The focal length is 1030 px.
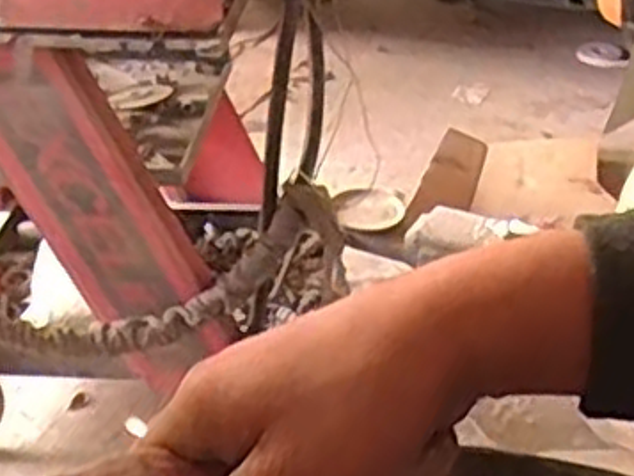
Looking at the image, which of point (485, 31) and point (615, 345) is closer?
point (615, 345)

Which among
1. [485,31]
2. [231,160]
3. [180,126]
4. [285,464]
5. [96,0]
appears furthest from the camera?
[485,31]

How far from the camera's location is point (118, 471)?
0.37m

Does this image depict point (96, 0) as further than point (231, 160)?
No

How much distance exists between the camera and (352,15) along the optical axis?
260.1cm

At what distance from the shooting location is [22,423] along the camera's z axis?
58.10 inches

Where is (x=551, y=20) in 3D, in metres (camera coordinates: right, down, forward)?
(0.571, -0.529, 2.455)

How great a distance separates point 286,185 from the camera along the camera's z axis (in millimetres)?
1248

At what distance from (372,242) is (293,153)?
1.396 ft

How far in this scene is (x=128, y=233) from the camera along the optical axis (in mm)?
1218

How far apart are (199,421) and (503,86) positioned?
6.734ft

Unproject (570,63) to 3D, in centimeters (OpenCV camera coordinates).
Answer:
(59.7, -41.1, 237.8)

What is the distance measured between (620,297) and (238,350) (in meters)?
0.14

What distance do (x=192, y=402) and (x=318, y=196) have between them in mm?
886

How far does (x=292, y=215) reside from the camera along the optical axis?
1.26 meters

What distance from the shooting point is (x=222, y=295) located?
4.091 feet

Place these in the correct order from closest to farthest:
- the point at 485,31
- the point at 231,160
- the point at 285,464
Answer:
1. the point at 285,464
2. the point at 231,160
3. the point at 485,31

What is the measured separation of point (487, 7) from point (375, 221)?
1.12 m

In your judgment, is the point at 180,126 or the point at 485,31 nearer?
the point at 180,126

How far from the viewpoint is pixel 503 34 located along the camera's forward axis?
8.365 feet

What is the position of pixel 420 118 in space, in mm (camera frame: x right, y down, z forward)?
(227, -264, 2237)

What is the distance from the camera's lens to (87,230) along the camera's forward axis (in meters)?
1.22

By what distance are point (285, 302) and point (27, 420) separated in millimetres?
396
